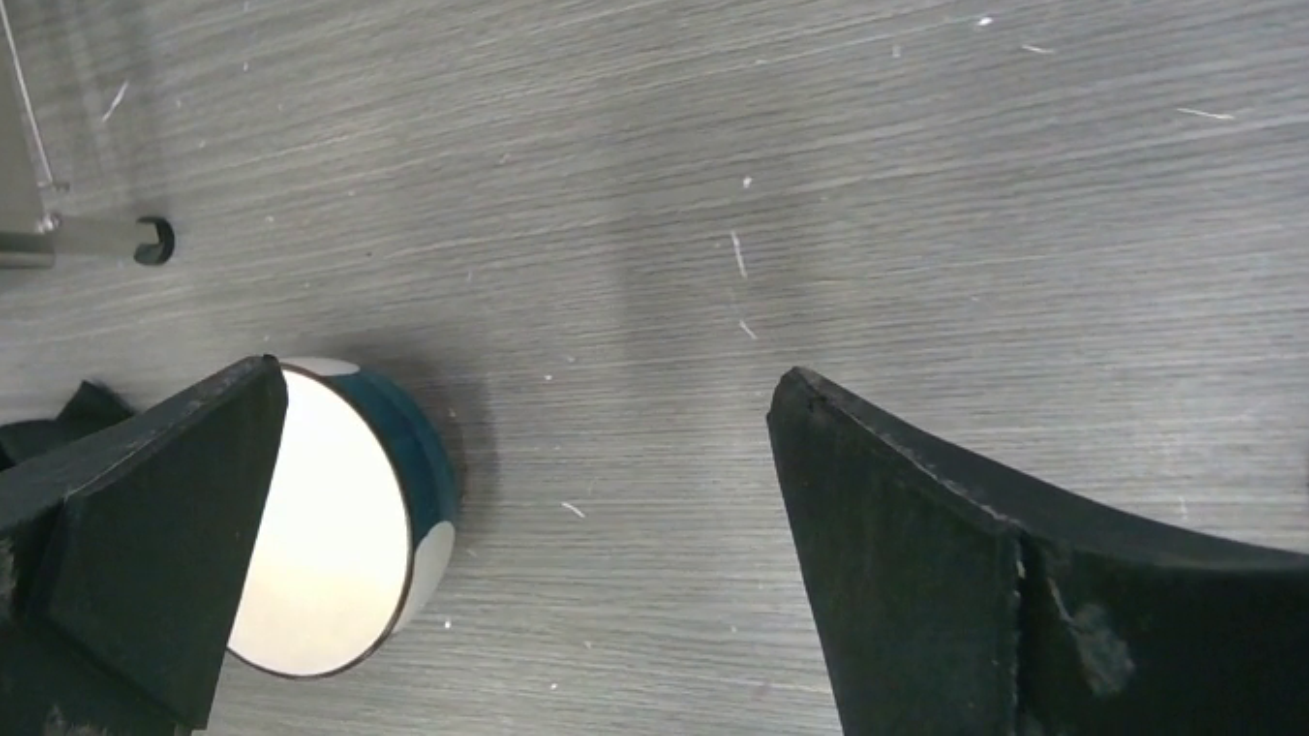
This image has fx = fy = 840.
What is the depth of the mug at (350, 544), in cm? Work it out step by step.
Actual size ≈ 10.3 cm
Edges: (325, 676), (383, 378)
Size in pixels = √((383 - 325)² + (676 - 378)²) = 304 px
Depth = focal length × actual size / size in pixels = 840 × 10.3 / 304 = 28.5 cm
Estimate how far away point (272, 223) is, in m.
0.37
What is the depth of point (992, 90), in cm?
25.8
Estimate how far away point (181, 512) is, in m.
0.11
